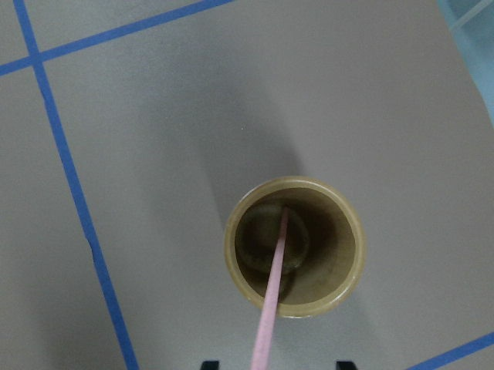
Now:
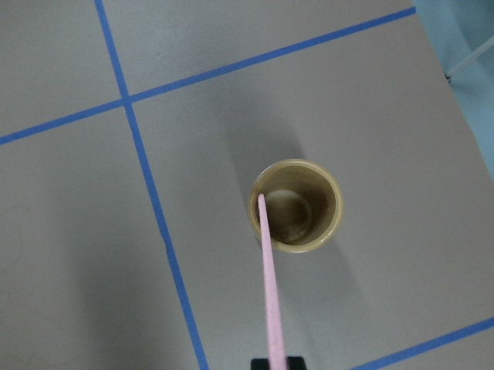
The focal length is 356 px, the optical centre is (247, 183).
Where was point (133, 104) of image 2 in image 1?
[45, 63]
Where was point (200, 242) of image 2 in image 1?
[138, 244]
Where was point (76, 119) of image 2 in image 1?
out of view
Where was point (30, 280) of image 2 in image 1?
out of view
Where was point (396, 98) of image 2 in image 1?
[388, 52]
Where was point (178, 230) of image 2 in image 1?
[109, 230]
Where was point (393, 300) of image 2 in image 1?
[387, 309]
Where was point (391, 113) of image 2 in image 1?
[383, 72]
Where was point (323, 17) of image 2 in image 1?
out of view
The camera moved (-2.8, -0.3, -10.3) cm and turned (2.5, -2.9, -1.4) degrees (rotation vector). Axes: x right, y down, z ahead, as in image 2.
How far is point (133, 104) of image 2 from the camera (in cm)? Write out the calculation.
Match in image 1: (45, 63)
Lens distortion: small
Corrected for the turn = (45, 63) rotated by (-2.5, 2.9, 1.4) degrees = (73, 78)
Shift in x = 73 - 133 = -60 px
Pixels from centre = 73 - 247 = -174 px
Depth = (focal length * move right - pixels from centre * move ahead) / shift = (356 * (-2.8) - (-174) * (-10.3)) / (-60) = (-996.8 - 1792.2) / (-60) = -2789 / (-60) = 46.5 cm
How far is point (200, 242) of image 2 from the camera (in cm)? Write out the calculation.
Match in image 1: (138, 244)
Lens distortion: small
Corrected for the turn = (138, 244) rotated by (-2.5, 2.9, 1.4) degrees = (155, 257)
Shift in x = 155 - 200 = -45 px
Pixels from centre = 155 - 247 = -92 px
Depth = (focal length * move right - pixels from centre * move ahead) / shift = (356 * (-2.8) - (-92) * (-10.3)) / (-45) = (-996.8 - 947.6) / (-45) = -1944.4 / (-45) = 43.2 cm
